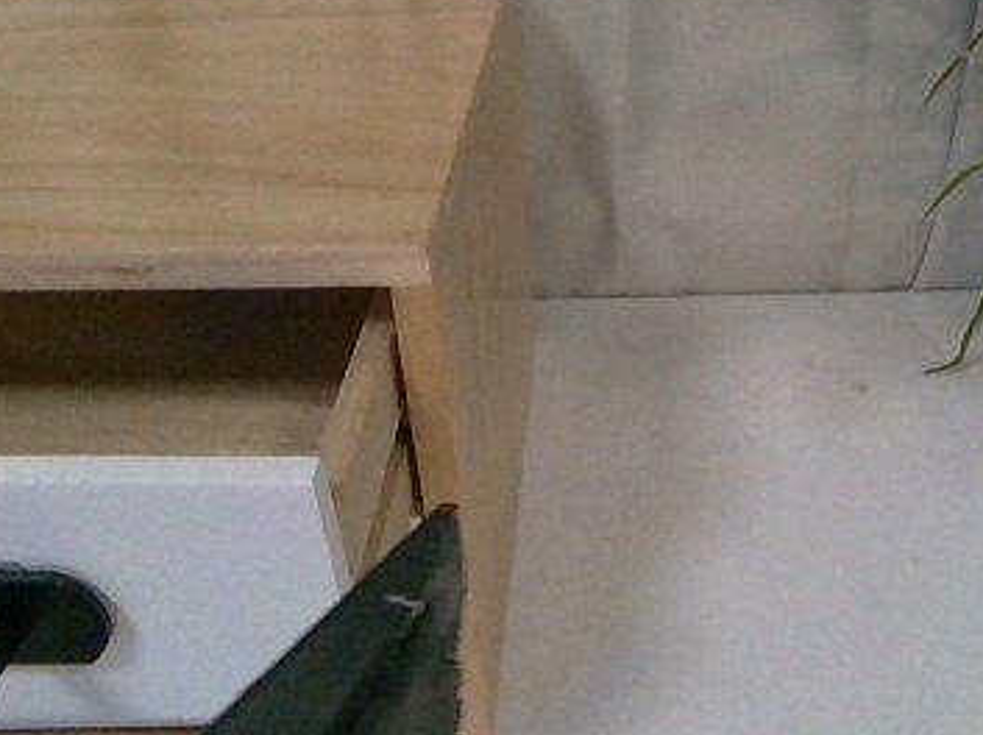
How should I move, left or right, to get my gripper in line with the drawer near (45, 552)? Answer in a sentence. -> To reach the drawer near (45, 552), the hand has to go left.
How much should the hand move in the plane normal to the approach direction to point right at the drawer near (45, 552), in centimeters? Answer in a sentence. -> The alignment correction needed for the drawer near (45, 552) in the end effector's frame is 14.2 cm to the left and 10.2 cm down.
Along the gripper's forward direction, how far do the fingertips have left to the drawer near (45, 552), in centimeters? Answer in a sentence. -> Along the gripper's pointing direction, the drawer near (45, 552) lies ahead of the fingertips by 10.3 cm.
